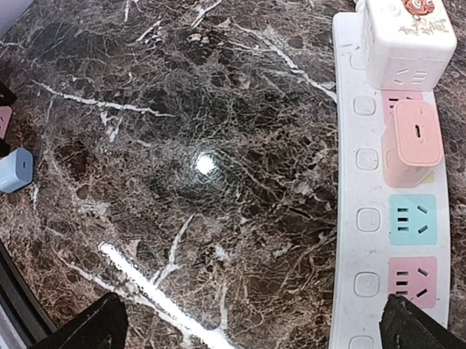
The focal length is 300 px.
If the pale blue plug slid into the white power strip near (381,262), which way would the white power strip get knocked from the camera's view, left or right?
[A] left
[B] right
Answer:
B
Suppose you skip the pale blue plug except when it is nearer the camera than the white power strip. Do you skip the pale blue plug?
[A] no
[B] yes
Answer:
B
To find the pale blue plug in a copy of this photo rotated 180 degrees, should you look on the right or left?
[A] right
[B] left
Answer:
A
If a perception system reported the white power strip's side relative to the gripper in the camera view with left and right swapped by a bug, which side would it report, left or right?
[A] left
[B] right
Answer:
A
